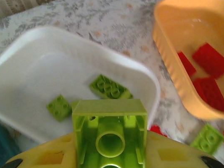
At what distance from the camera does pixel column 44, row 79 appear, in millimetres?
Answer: Roughly 300 millimetres.
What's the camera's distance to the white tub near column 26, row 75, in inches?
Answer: Approximately 11.8 inches.
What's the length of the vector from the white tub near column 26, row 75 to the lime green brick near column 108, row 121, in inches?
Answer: approx 10.7 inches
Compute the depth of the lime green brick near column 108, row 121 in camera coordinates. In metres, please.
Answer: About 0.079 metres from the camera.
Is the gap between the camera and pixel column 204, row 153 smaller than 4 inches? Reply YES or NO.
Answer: YES
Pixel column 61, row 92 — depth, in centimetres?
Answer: Roughly 29.1 centimetres from the viewpoint.
